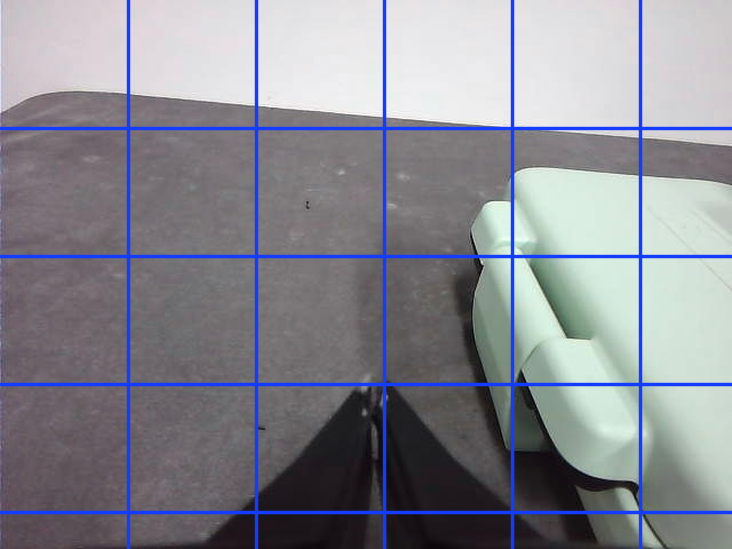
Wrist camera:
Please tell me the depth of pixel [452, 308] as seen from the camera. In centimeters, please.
About 34.5 cm from the camera.
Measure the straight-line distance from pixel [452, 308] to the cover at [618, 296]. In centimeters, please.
Looks like 13.6 cm.
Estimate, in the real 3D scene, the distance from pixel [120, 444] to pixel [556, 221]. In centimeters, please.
The distance is about 23.9 cm.
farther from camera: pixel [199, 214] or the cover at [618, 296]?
That would be pixel [199, 214].
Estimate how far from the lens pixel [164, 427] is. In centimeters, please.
About 24.4 cm.
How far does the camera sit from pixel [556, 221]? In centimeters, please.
Roughly 27.7 cm from the viewpoint.
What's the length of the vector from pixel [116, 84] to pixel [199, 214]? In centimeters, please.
It comes to 35.2 cm.
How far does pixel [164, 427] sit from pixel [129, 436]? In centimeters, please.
I'd say 1.5 cm.
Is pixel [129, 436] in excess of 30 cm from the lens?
nope
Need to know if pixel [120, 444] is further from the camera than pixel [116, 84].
nope
